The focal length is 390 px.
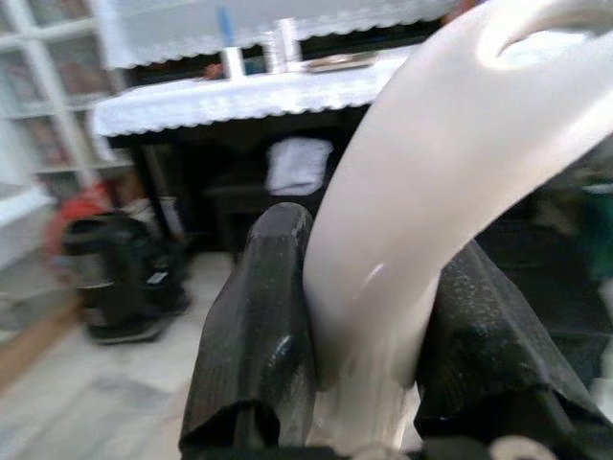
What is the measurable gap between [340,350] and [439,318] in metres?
0.02

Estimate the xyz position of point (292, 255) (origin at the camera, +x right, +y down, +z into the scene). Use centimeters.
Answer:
(-0.2, 0.5, 6.8)

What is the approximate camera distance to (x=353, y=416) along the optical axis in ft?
0.23

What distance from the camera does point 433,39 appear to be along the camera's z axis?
0.235 ft

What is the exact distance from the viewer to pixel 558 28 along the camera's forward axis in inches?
2.95

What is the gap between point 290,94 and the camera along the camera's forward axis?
3.518ft

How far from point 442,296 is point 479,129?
0.03 meters

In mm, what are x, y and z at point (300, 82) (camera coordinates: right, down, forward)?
(-13, -388, 1057)

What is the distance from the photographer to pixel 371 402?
0.227ft

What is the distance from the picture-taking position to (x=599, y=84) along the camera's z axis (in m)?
0.05

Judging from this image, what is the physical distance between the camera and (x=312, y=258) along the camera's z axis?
0.06 metres

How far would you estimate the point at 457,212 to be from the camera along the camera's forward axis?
0.06 meters

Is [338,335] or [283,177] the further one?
[283,177]

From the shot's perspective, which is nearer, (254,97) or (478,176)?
(478,176)

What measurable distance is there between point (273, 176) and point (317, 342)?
1.04 meters

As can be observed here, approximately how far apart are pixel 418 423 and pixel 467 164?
0.141ft

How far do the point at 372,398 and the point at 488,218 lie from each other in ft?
0.12

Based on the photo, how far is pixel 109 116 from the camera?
47.79 inches

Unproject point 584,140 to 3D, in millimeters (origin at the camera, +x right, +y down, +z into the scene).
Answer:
(42, -13, 57)

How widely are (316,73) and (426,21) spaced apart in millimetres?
407
